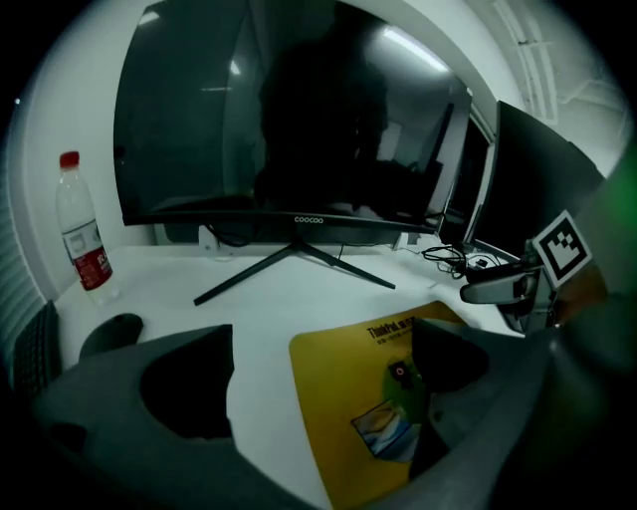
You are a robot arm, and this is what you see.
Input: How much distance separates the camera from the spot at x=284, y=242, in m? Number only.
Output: 0.331
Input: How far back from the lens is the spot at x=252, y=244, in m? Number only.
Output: 0.324
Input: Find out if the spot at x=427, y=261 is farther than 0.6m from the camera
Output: no
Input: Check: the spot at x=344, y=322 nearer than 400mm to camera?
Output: yes
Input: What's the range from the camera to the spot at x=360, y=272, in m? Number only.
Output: 0.282
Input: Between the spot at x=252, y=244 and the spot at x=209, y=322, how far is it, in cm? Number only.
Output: 20.6
